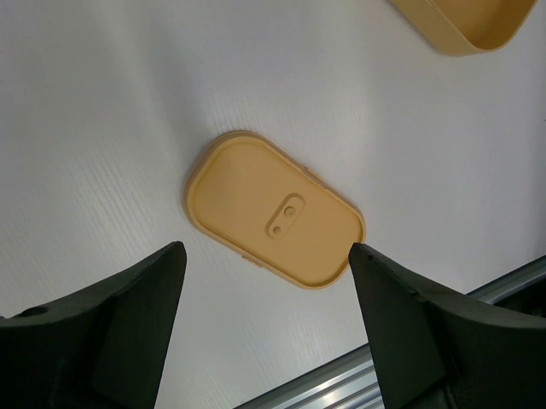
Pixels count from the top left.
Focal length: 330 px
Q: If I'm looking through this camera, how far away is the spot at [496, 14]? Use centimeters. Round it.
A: 31
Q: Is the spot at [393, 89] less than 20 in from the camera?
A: yes
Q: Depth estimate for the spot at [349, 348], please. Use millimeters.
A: 391
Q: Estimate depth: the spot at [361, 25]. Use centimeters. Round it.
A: 29
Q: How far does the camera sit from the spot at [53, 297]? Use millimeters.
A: 280
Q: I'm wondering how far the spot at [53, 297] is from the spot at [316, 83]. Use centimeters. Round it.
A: 29
